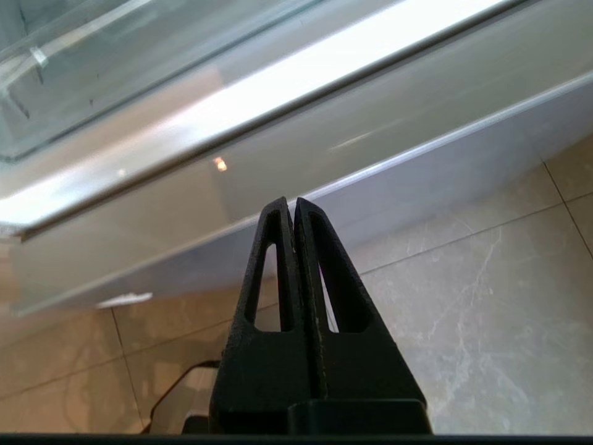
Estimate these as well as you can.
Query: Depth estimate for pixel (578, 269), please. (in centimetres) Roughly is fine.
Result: 95cm
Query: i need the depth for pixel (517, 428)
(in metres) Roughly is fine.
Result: 0.93m
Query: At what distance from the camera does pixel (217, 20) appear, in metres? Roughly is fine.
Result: 0.24m
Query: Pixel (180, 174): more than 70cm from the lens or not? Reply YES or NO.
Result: NO
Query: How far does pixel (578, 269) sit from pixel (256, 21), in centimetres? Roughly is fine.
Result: 98cm
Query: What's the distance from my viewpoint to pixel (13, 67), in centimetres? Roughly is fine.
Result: 22cm
